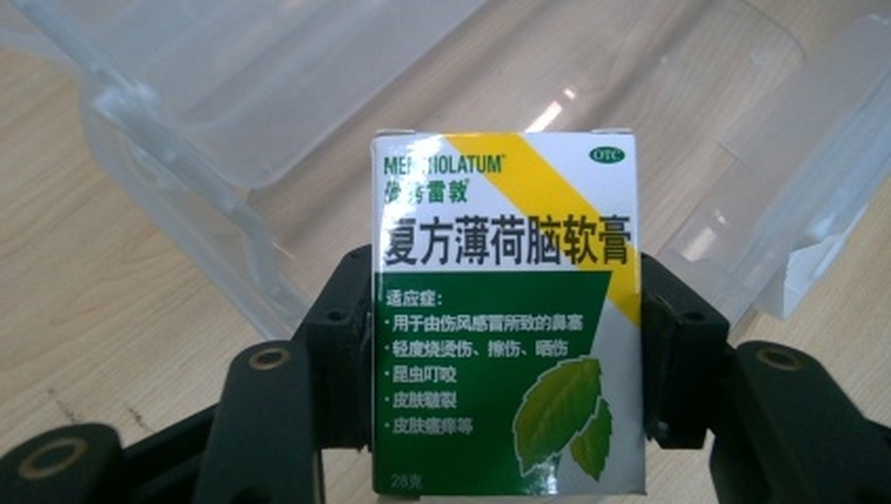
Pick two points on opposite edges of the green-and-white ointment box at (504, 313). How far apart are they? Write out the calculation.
Real size ≈ 4.7 cm
Edge pixels: (376, 314), (640, 312)
Size in the image = √((640 - 376)² + (314 - 312)²) = 264 px
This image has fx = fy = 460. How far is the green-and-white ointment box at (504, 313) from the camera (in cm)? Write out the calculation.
Depth = focal length · real size / size in the image = 460 · 4.7 / 264 = 8.2 cm
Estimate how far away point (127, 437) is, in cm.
20.0
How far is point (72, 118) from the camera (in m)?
0.24
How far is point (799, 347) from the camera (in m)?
0.22
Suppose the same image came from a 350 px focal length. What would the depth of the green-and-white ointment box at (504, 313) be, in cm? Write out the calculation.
Depth = focal length · real size / size in the image = 350 · 4.7 / 264 = 6.2 cm
